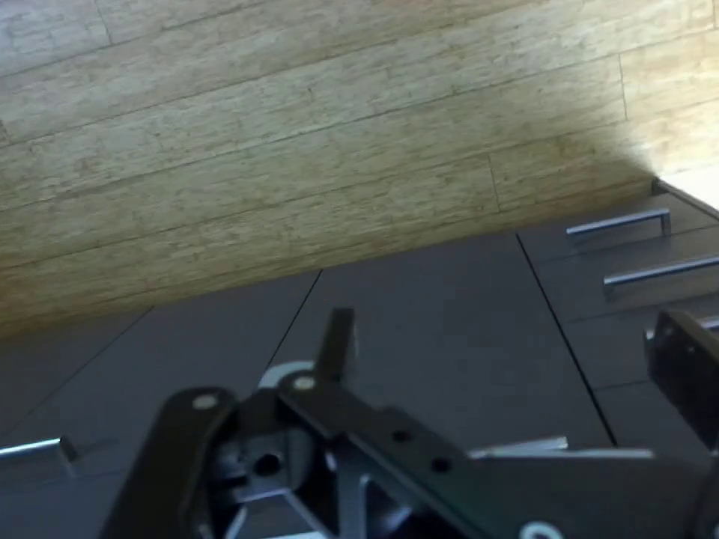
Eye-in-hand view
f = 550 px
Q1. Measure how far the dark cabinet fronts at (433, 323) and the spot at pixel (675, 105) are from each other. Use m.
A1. about 0.724 meters

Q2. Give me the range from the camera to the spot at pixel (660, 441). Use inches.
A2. about 17.8 inches

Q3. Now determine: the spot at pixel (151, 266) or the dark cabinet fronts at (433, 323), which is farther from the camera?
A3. the spot at pixel (151, 266)

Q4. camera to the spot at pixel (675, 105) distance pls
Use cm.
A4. about 106.7 centimeters

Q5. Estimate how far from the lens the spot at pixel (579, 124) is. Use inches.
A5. about 43.5 inches

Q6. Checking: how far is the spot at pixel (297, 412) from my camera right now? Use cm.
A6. about 10.8 centimeters

